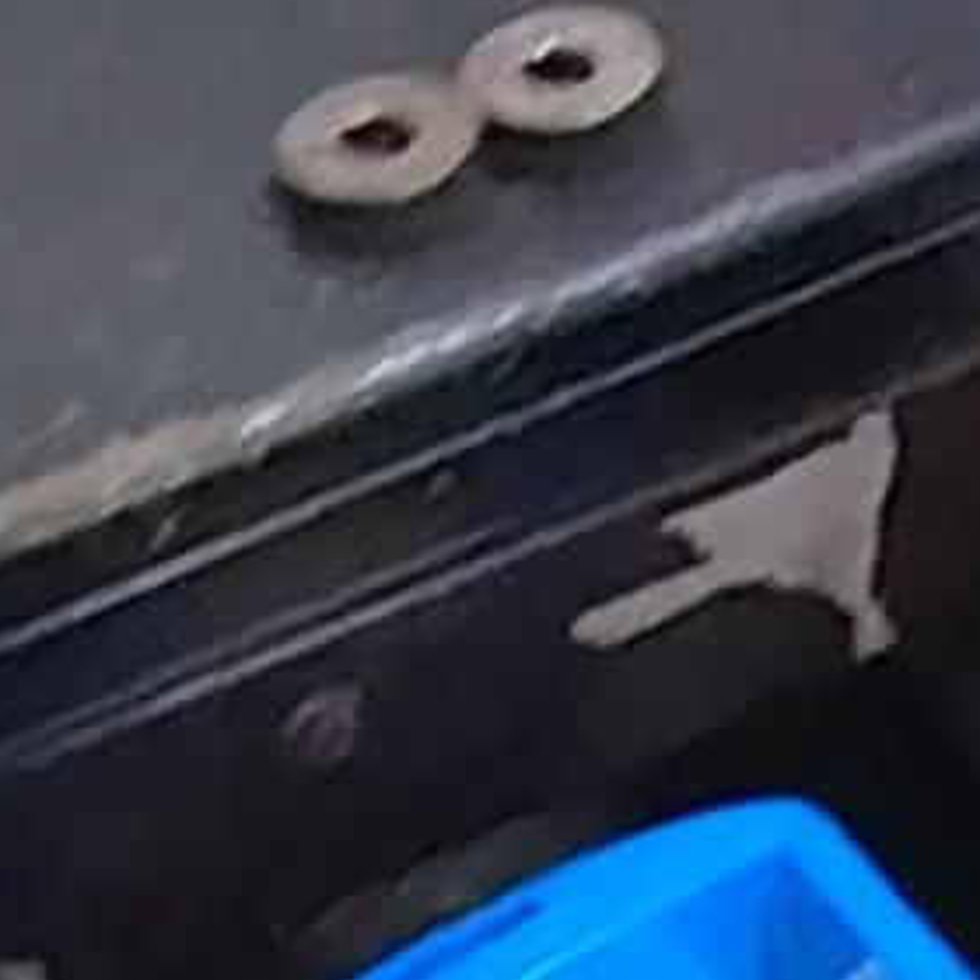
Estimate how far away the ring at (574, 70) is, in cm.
50.0
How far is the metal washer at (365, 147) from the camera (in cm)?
48.9
